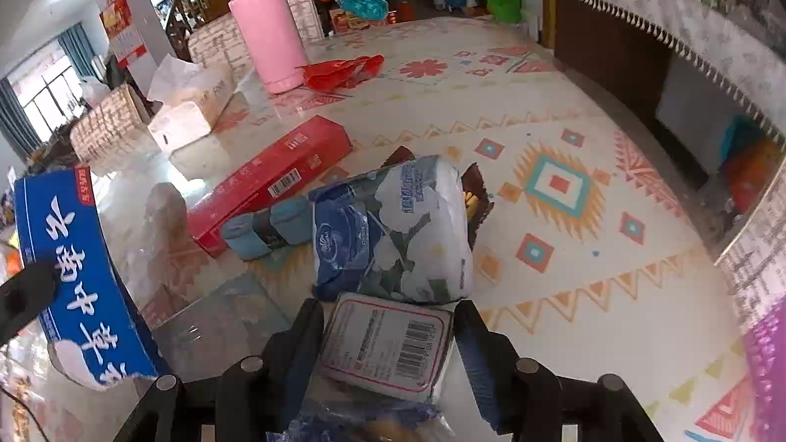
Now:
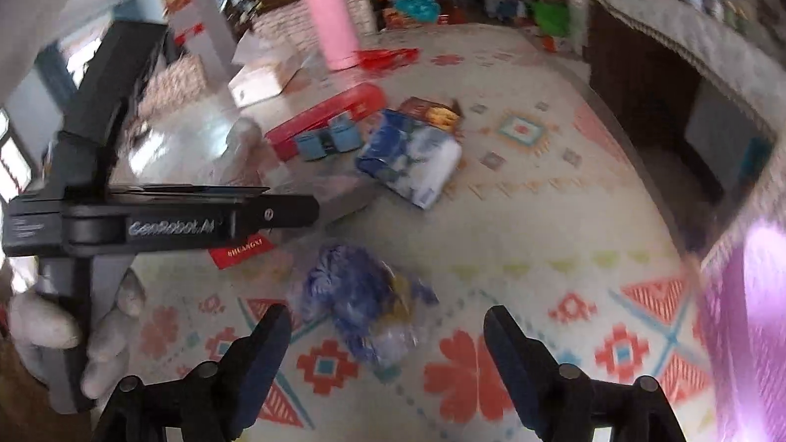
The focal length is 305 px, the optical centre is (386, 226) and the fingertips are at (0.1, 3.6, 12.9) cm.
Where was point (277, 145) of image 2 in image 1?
[199, 240]
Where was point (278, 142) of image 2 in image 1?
[200, 235]
